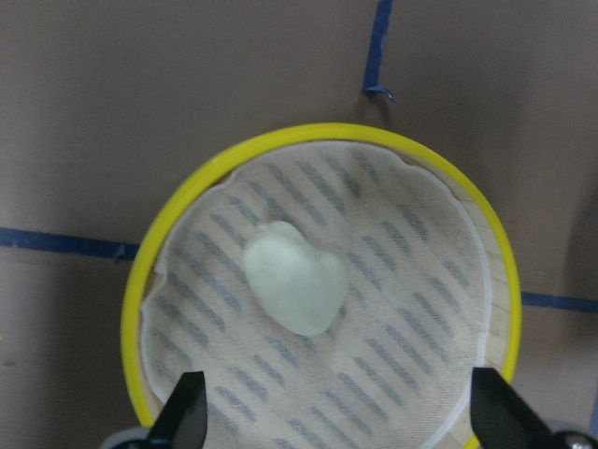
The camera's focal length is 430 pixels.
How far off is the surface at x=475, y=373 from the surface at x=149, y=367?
roughly 17.6 centimetres
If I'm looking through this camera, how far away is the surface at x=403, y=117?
roughly 28.0 centimetres
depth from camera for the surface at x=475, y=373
roughly 14.4 centimetres
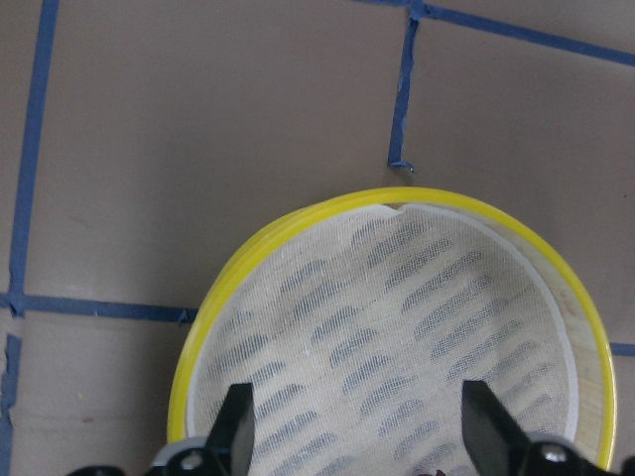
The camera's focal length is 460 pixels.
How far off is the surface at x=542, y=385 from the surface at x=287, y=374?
roughly 17.5 centimetres
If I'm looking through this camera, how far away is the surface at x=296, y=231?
roughly 26.2 centimetres
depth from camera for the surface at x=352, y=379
roughly 30.3 centimetres
